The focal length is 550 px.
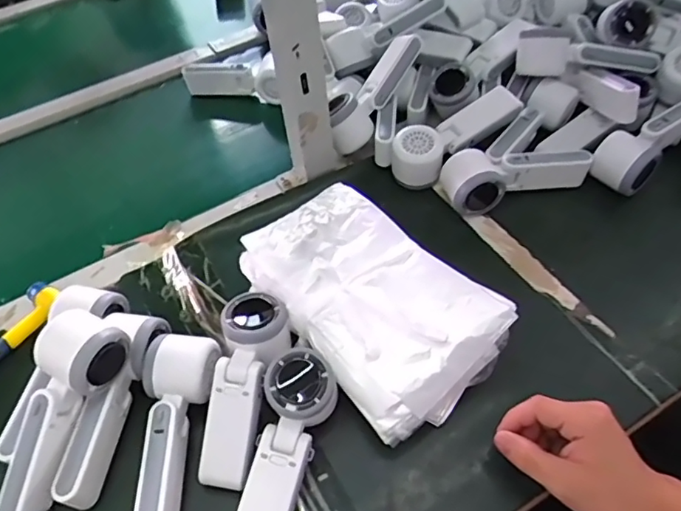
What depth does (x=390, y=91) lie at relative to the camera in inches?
27.35

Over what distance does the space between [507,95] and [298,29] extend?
0.918 feet

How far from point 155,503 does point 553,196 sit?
0.515 metres

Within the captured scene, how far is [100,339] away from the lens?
17.71 inches

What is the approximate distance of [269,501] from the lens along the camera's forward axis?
0.428 meters

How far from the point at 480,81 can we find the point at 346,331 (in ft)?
1.317

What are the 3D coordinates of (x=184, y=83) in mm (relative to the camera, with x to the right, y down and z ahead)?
(-235, -258, 824)

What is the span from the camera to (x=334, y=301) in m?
0.493

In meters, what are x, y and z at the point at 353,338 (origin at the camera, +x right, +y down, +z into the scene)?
(0.011, 0.072, 0.473)

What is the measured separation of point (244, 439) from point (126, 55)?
5.174 feet

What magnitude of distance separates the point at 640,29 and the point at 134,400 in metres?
0.702

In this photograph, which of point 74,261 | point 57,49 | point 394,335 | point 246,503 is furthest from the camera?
point 57,49

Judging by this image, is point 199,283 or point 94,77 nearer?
point 199,283

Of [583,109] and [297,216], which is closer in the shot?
[297,216]

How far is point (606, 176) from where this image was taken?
625mm

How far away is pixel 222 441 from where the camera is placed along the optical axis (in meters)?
0.456

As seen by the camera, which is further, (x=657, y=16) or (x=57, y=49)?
(x=57, y=49)

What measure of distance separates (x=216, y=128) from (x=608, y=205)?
0.517m

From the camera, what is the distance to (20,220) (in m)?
0.677

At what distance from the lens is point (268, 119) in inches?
31.86

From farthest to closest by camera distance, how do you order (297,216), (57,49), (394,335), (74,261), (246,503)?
(57,49), (74,261), (297,216), (394,335), (246,503)

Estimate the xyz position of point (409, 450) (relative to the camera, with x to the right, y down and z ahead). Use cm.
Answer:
(5.9, 16.7, 46.9)

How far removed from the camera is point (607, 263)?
60.0cm
